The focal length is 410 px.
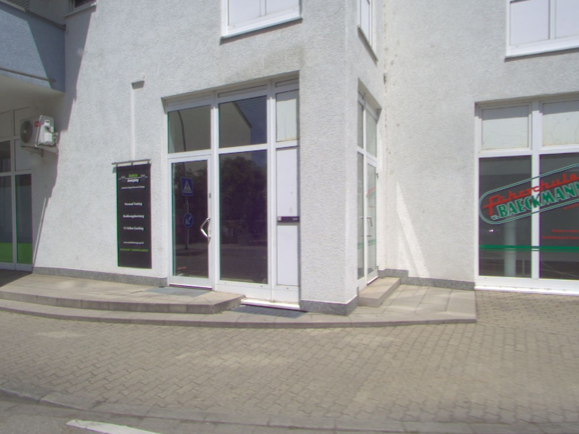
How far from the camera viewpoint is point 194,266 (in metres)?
9.95

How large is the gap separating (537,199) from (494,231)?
883 millimetres

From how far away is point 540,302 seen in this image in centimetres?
664

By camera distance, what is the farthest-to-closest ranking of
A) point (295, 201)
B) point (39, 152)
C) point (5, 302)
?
point (39, 152), point (5, 302), point (295, 201)

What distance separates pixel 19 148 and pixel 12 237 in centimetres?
206

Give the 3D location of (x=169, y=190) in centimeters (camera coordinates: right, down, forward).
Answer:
(-212, -45, 727)

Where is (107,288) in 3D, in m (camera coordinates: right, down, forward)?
(-3.16, 1.20, 7.10)

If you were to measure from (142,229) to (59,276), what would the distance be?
8.44 feet

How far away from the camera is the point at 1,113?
32.6 ft

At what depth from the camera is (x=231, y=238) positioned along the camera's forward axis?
425 inches

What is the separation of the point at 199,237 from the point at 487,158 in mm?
10532

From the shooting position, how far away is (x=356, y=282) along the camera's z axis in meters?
6.02

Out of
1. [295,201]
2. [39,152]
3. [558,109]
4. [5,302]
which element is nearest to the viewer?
[295,201]

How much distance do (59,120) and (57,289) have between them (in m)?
3.58

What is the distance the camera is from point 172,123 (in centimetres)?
736

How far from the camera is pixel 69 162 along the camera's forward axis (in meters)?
8.44

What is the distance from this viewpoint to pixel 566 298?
6.91m

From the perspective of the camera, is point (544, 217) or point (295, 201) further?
point (544, 217)

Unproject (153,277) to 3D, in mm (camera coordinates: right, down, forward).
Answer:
(-2420, 1041, 7303)

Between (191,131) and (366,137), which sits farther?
(191,131)

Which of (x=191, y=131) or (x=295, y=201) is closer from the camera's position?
(x=295, y=201)

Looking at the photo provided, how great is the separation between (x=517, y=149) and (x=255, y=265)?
5.43 metres

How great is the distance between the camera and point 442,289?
7791 mm
